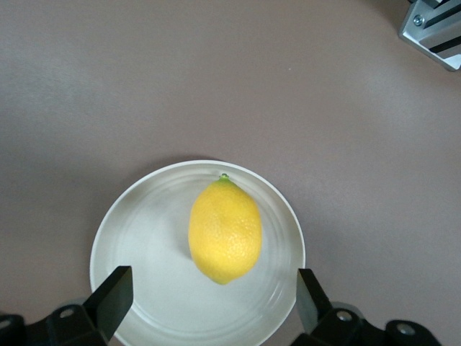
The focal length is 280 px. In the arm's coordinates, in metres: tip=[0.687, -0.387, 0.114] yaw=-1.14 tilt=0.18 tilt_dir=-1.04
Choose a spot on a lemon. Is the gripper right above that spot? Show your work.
Lemon: at (224, 231)
Spot straight below the gripper: (206, 251)
Error right in the picture ≈ 0.014 m
Error up in the picture ≈ 0.017 m
Picture right, in the arm's axes = (cos(yaw), sin(yaw)) = (cos(-1.14), sin(-1.14)) = (0.418, -0.909)
Picture up, in the arm's axes = (-sin(yaw), cos(yaw)) = (0.909, 0.418)
Move = error right · picture right + error up · picture up = 0.014 · (0.418, -0.909) + 0.017 · (0.909, 0.418) = (0.021, -0.006) m
Target = tip + move = (0.687, -0.387) + (0.021, -0.006) = (0.708, -0.393) m
Length of the move = √(0.021² + (-0.006)²) = 0.022 m
Lined up (within 0.02 m)? 0.022 ≥ 0.02, so no
